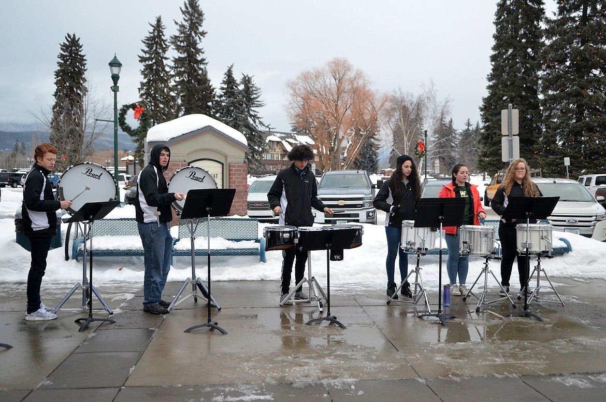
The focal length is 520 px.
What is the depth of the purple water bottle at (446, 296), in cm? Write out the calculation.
Edge pixels: (447, 284), (446, 306)
Physical span ≈ 30.9 cm
Apparent span = sqrt((447 - 446)^2 + (306 - 284)^2) = 22 px
Depth = focal length * physical span / apparent span = 520 * 30.9 / 22 = 730.4 cm
